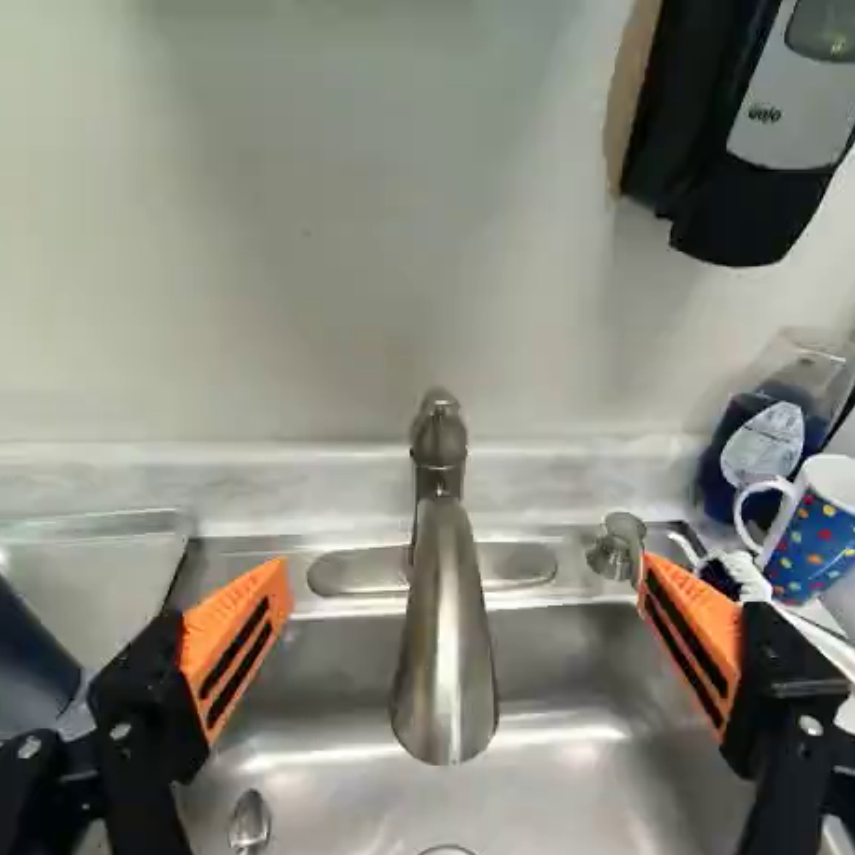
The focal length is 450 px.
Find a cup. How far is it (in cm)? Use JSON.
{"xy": [842, 505], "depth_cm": 37.7}
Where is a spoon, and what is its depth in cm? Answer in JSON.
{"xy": [250, 816], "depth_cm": 46.0}
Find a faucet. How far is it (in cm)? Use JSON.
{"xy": [446, 686], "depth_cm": 20.3}
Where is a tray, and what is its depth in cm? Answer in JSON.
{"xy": [94, 574], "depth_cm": 45.0}
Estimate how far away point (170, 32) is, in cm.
27.1
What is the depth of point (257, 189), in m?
0.331
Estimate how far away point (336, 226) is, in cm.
35.4
